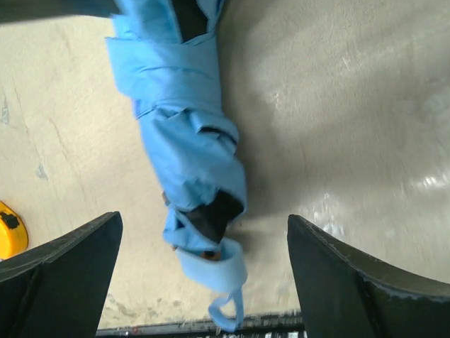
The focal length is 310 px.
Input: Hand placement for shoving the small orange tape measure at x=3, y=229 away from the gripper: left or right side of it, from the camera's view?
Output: right
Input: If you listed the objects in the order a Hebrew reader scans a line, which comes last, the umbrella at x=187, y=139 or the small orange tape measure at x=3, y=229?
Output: the small orange tape measure
